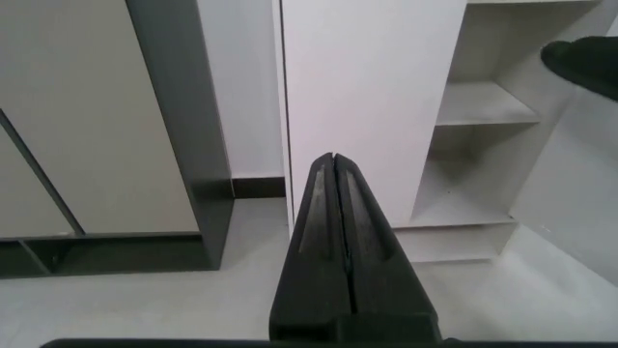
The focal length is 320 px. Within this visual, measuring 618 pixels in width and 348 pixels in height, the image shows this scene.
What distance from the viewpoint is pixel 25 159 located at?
464 mm

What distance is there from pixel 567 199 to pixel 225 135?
65.5cm

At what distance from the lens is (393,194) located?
21.13 inches

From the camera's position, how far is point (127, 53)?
1.243 feet

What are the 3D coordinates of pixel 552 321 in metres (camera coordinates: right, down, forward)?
(0.447, 0.261, 0.572)

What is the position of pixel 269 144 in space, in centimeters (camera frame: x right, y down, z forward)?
(-9.1, -8.0, 74.5)

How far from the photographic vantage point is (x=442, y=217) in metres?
0.597

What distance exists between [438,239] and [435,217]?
10.4 centimetres

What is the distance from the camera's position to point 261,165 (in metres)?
0.782

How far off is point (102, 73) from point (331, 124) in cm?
30.1

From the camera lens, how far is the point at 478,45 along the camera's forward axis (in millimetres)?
609

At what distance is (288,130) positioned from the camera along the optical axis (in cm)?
45.4

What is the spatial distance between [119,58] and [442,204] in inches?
23.04

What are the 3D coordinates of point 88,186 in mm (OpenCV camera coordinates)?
(-351, 12, 498)

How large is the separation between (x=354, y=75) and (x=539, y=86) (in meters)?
0.347

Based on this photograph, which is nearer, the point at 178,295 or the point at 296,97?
the point at 296,97

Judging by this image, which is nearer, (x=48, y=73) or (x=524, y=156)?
(x=48, y=73)

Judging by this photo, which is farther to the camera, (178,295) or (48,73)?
(178,295)

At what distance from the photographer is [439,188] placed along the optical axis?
65.5 centimetres

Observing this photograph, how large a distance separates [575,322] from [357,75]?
602 millimetres

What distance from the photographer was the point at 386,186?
1.718ft
